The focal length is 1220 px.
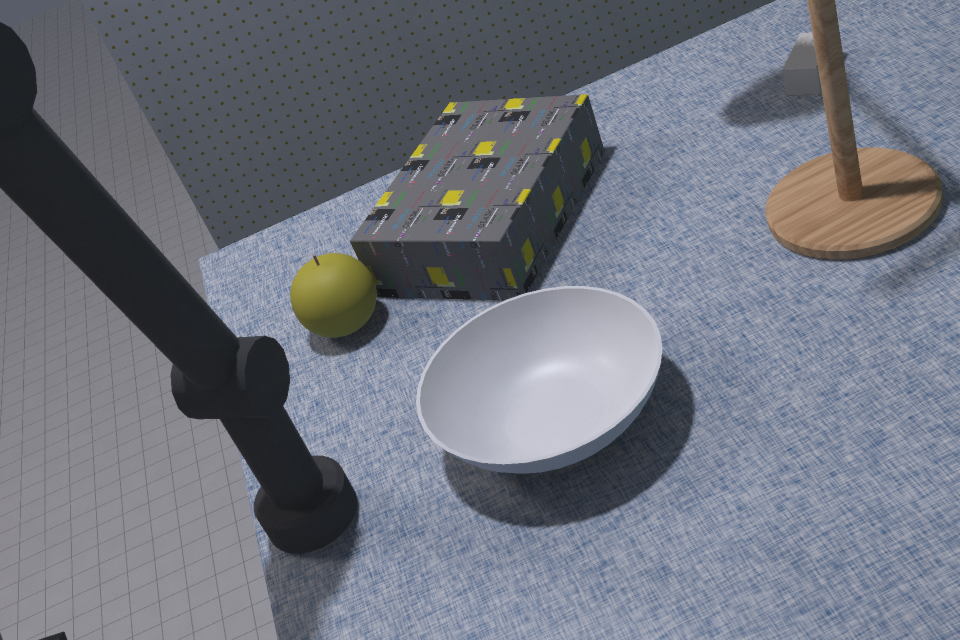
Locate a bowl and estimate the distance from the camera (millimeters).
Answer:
(540, 379), 950 millimeters

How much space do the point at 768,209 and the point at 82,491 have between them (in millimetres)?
1969

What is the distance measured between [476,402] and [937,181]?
0.405m

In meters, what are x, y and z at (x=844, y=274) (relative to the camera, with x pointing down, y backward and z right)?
(-0.035, -0.940, 0.280)

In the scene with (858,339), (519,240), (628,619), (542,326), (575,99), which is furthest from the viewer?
(575,99)

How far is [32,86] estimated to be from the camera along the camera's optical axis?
2.076 feet

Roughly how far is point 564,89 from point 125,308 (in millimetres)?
952

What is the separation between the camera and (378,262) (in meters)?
1.080

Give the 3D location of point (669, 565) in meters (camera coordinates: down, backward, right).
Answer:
(0.157, -0.781, 0.121)

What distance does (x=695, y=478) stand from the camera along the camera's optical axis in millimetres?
830

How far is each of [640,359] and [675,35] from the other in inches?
31.79

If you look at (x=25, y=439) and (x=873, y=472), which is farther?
(x=25, y=439)

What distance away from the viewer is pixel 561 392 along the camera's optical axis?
3.057 feet

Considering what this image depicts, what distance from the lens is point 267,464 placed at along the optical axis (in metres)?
0.851

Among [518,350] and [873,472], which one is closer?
[873,472]

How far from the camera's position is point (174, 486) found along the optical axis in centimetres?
250.7

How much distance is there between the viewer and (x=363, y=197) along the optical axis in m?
1.259

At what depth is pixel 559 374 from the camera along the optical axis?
0.947 meters
